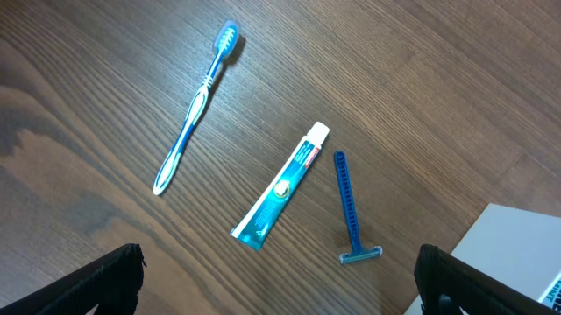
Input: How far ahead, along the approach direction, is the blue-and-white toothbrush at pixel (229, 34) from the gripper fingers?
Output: 0.230 m
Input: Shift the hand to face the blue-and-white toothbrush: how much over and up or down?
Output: Left 0.050 m; up 0.059 m
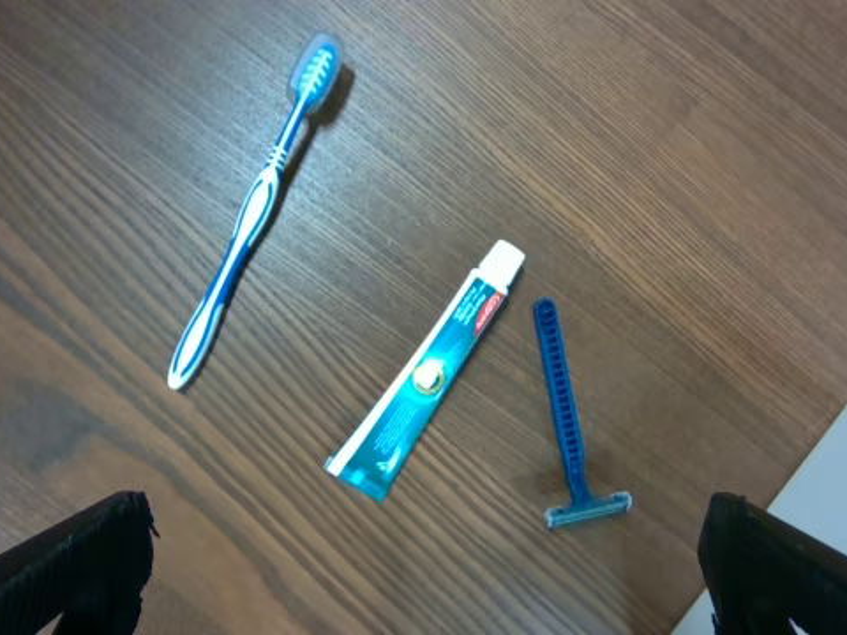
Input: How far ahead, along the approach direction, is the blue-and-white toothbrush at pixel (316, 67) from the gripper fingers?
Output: 0.226 m
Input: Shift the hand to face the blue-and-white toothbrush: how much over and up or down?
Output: Left 0.054 m; up 0.060 m
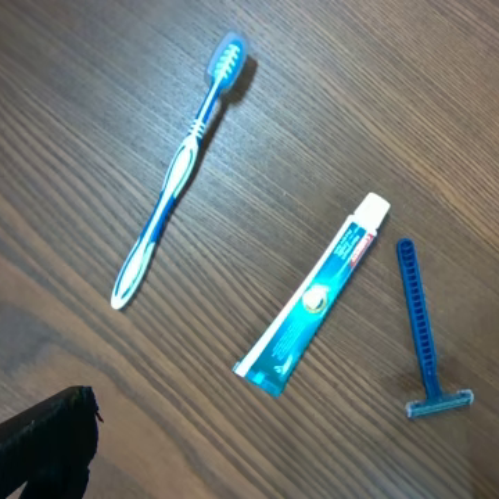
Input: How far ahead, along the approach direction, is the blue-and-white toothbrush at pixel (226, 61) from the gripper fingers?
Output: 0.227 m
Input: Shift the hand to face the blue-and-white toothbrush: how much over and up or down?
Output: Left 0.054 m; up 0.055 m
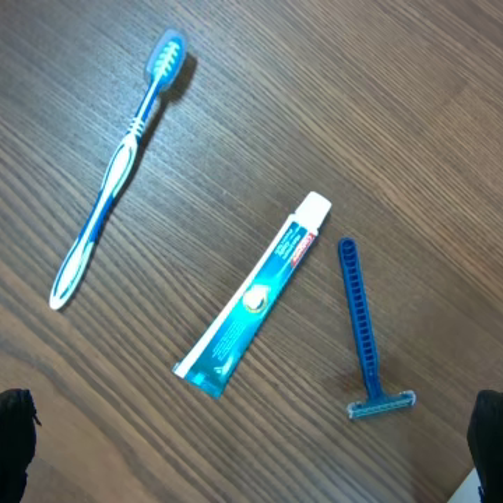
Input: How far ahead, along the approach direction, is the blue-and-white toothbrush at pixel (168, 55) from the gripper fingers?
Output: 0.227 m
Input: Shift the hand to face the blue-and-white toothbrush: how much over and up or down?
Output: Left 0.052 m; up 0.059 m
